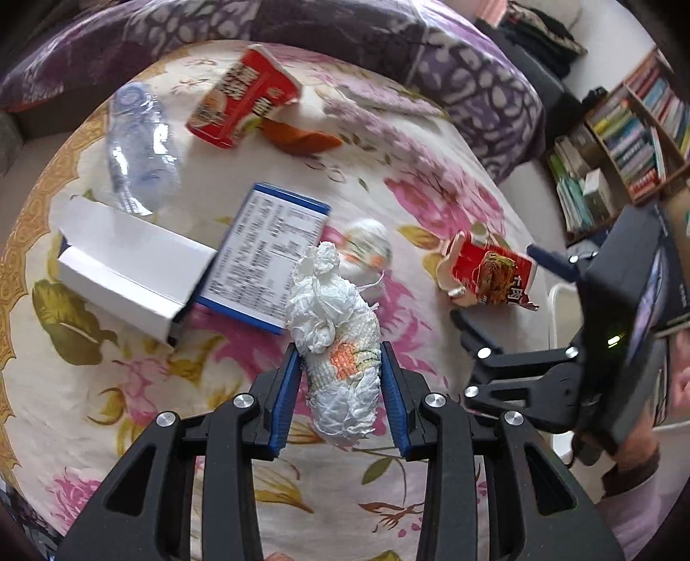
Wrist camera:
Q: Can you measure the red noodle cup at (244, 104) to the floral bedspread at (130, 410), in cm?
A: 24.1 cm
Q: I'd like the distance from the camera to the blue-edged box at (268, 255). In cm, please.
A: 15.9 cm
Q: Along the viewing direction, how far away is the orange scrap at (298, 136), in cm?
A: 19.5 cm
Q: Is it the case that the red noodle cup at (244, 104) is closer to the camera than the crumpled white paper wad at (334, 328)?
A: no
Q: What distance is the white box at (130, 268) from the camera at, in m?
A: 0.123 m
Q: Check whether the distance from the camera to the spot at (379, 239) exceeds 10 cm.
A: yes
